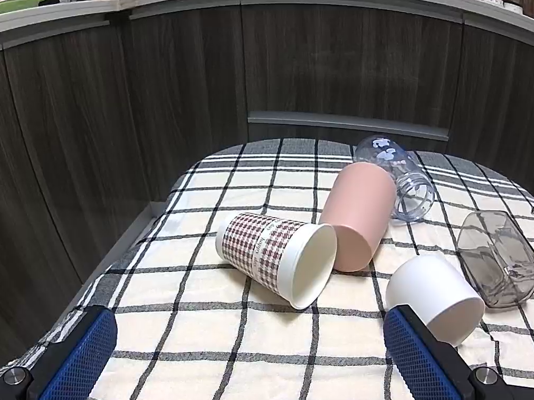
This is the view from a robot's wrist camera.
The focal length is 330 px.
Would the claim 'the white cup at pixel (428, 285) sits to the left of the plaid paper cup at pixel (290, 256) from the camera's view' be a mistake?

yes

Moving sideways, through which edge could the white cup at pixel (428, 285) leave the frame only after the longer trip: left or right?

left

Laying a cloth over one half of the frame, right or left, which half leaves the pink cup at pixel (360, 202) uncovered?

left

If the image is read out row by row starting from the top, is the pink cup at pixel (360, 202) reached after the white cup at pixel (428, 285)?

no

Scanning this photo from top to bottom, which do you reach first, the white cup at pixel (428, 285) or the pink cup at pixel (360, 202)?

the pink cup

